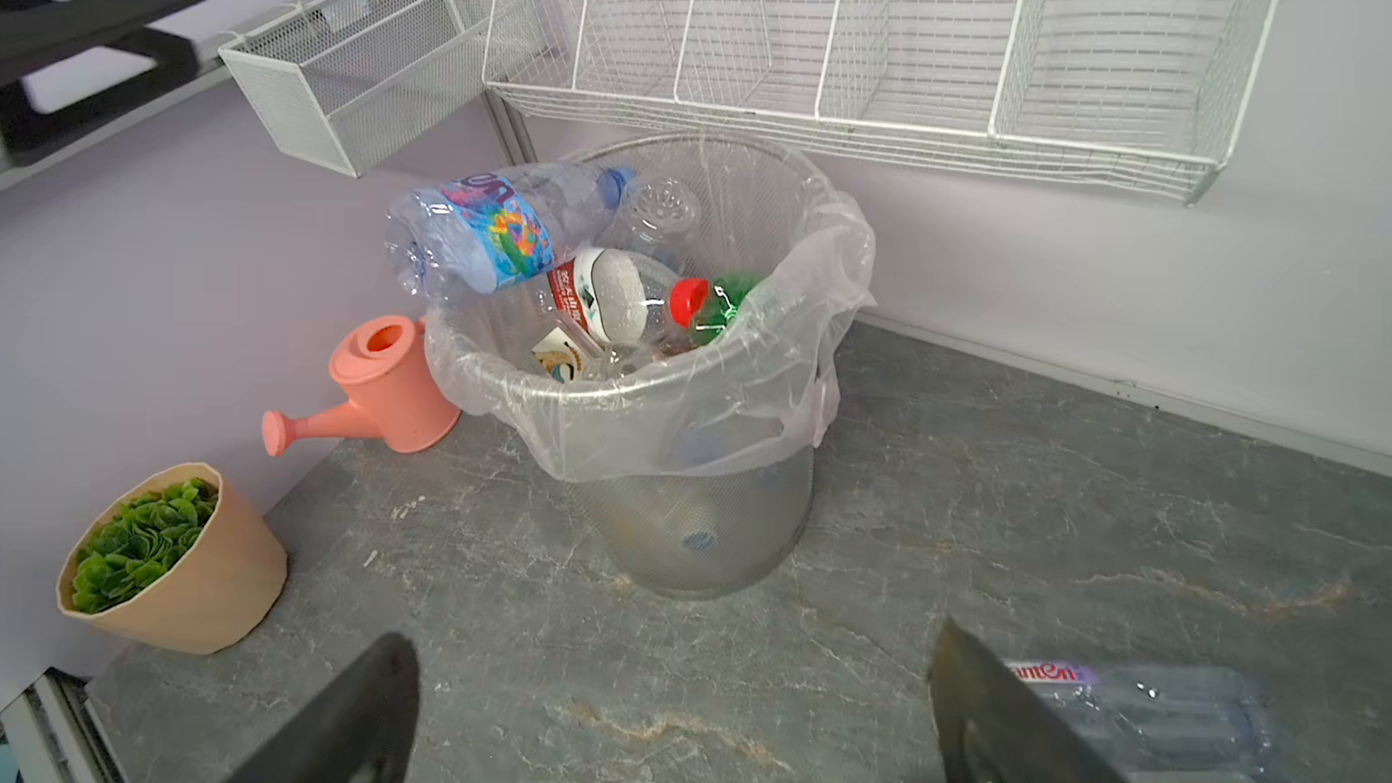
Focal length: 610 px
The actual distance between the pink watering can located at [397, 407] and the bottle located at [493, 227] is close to 13.8 in.
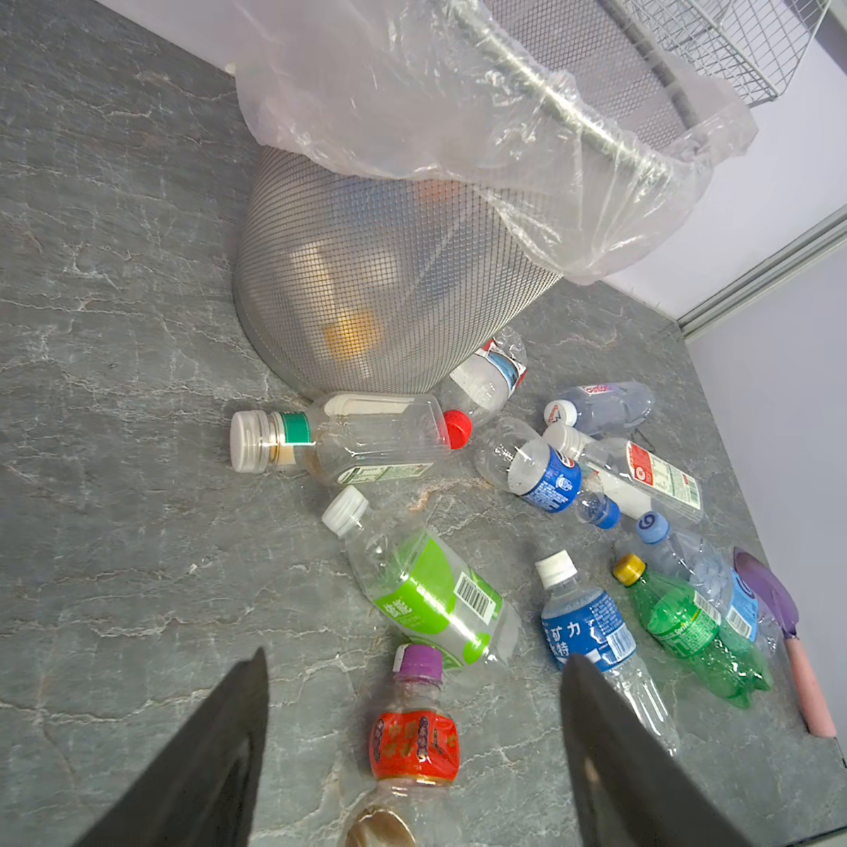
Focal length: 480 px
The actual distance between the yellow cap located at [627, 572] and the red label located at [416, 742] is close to 12.2 in.
